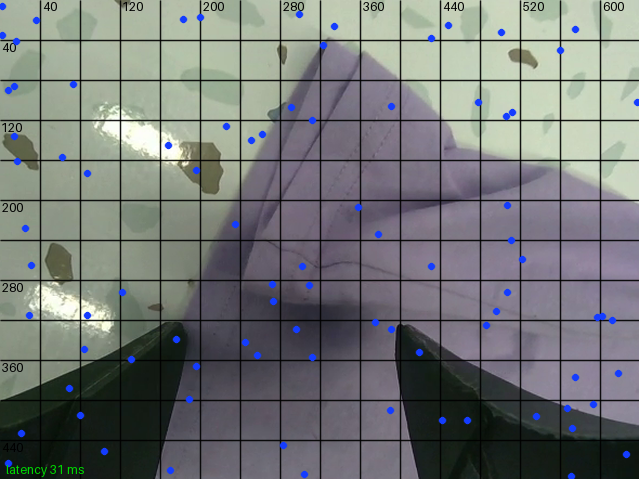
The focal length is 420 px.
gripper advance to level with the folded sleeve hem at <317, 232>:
0.033 m
